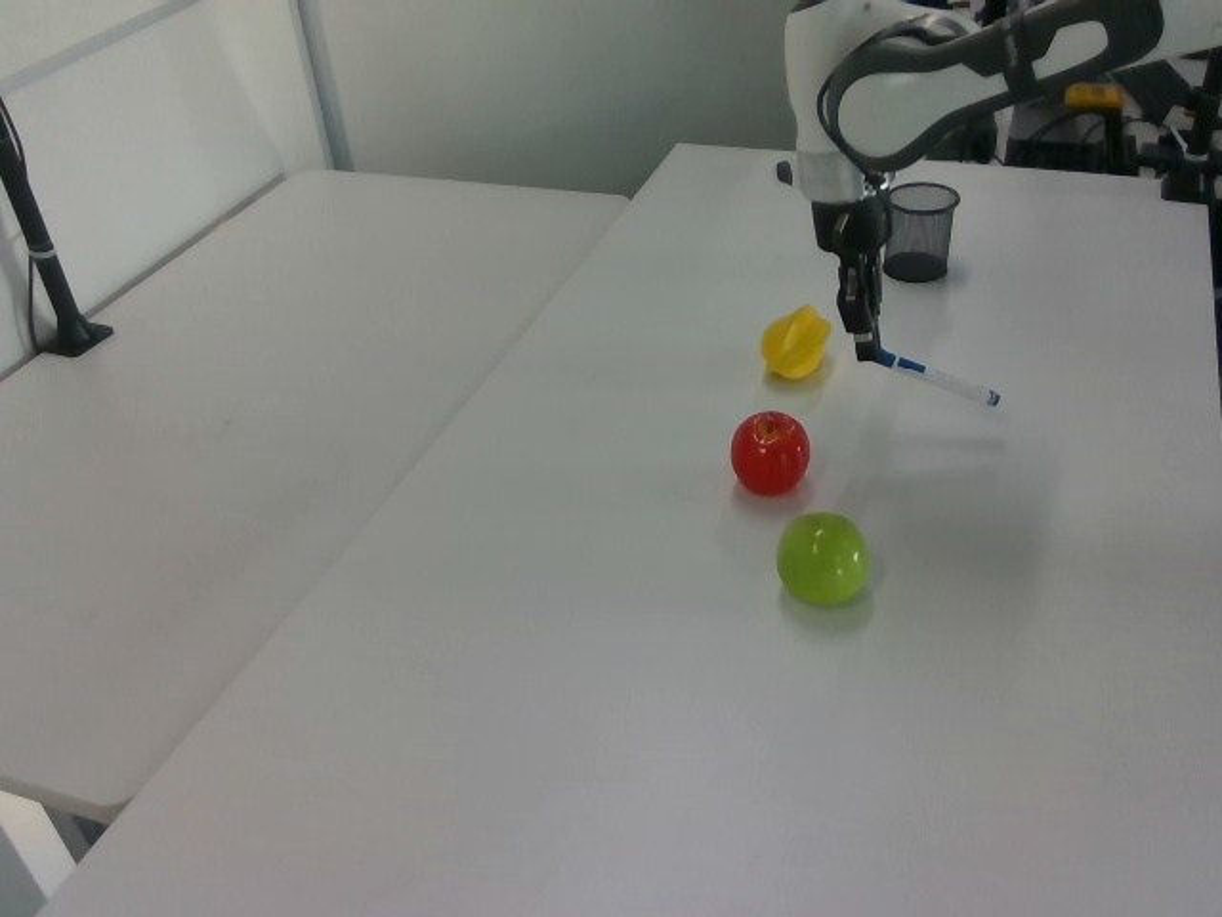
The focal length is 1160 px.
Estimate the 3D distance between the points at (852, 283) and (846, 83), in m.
0.229
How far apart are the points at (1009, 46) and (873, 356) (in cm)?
37.8
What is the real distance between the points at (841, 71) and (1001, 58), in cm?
13.1
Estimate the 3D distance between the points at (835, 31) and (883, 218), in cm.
18.3
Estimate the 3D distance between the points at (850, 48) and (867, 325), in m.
0.263
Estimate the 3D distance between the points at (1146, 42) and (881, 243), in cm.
31.9
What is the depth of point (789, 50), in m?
1.043
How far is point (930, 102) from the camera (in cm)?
91.2
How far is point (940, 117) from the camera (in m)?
0.917
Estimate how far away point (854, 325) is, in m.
1.155
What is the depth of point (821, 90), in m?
1.036
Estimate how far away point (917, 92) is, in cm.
91.2
